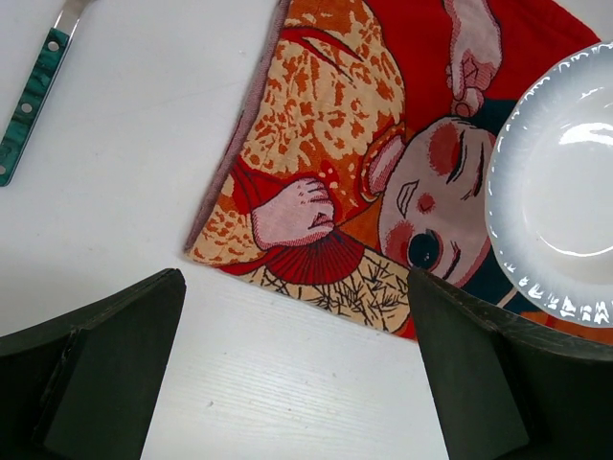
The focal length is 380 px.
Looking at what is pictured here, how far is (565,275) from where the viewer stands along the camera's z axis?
0.295 m

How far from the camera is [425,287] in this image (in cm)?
13.0

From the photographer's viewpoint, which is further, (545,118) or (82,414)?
(545,118)

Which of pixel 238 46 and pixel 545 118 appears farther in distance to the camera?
pixel 238 46

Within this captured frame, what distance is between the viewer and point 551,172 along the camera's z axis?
29.2 centimetres

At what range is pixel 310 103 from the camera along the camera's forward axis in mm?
313

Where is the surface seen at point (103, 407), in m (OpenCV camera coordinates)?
(-0.051, 0.043, 0.093)

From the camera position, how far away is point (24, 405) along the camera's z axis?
68 millimetres

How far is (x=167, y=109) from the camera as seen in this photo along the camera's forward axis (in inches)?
11.33

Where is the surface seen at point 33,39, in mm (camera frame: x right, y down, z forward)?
(-192, -136, 258)

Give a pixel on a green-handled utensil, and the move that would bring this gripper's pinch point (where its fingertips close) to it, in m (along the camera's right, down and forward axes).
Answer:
(29,95), offset (-0.186, -0.112, 0.105)

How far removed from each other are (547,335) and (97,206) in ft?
0.958

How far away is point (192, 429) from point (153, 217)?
7.13 inches

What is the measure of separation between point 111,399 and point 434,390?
0.096m

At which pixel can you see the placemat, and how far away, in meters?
[326, 144], 0.315 meters

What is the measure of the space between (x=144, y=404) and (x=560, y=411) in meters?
0.110

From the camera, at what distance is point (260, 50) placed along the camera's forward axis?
30.6 cm

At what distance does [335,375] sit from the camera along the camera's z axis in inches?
13.82

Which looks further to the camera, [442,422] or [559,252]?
[559,252]

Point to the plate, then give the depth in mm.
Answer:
(565,193), 298 mm
